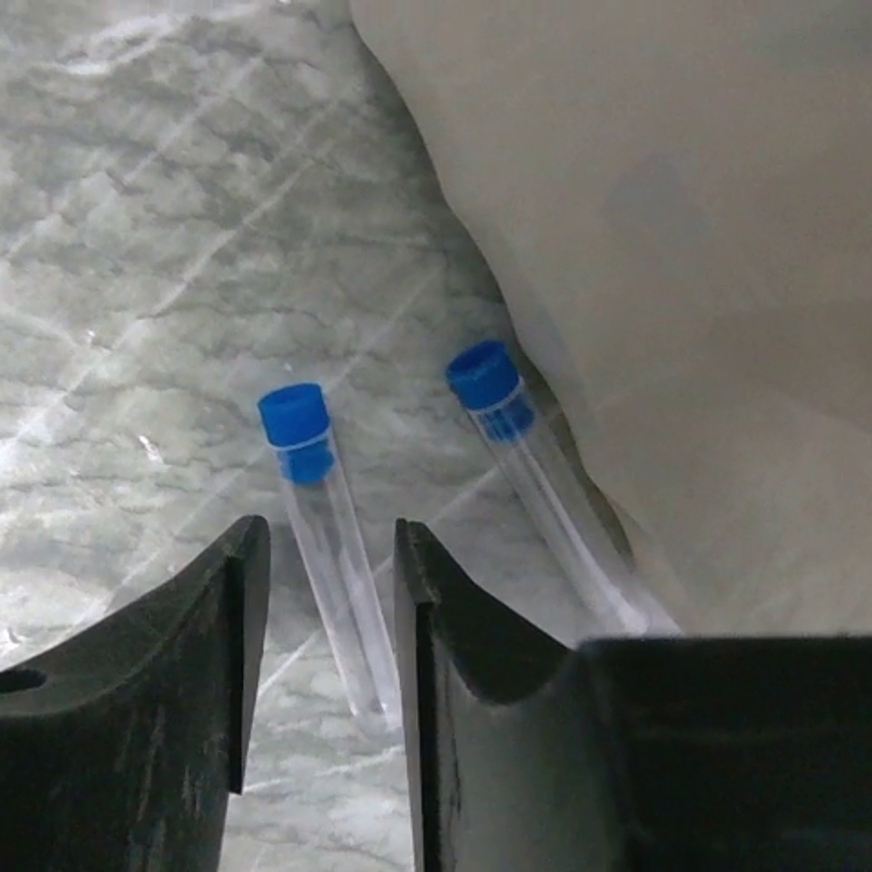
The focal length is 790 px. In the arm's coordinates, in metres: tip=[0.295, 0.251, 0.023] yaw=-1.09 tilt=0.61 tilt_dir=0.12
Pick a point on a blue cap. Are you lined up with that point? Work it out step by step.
Blue cap: at (293, 407)
Spot straight below the gripper: (316, 498)
Offset right in the picture ≈ -0.006 m
Offset up in the picture ≈ 0.023 m
Picture right, in the arm's axes = (cos(yaw), sin(yaw)) = (cos(-1.09), sin(-1.09)) = (0.462, -0.887)
Picture up, in the arm's axes = (-sin(yaw), cos(yaw)) = (0.887, 0.462)
Move = offset right * picture right + offset up * picture up = -0.006 * (0.462, -0.887) + 0.023 * (0.887, 0.462) = (0.018, 0.016) m
Target = tip + move = (0.295, 0.251) + (0.018, 0.016) = (0.313, 0.267) m
Length of the move = sqrt(0.018^2 + 0.016^2) = 0.024 m
Lined up (within 0.02 m)? 0.024 >= 0.02, so no
